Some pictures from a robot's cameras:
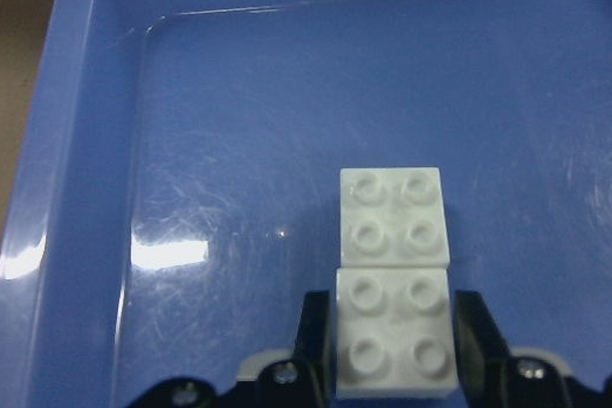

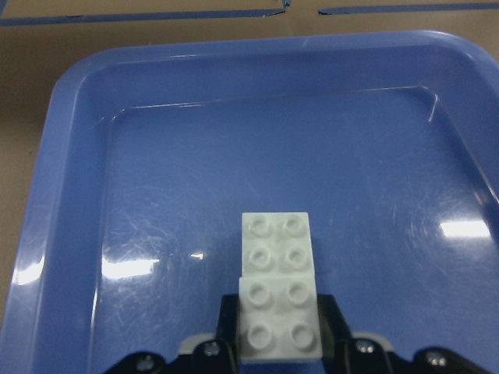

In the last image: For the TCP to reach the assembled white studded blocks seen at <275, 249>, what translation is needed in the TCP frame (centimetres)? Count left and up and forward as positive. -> (+0.1, +3.0, +0.8)
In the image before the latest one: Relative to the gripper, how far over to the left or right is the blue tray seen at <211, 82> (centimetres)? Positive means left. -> +6.9
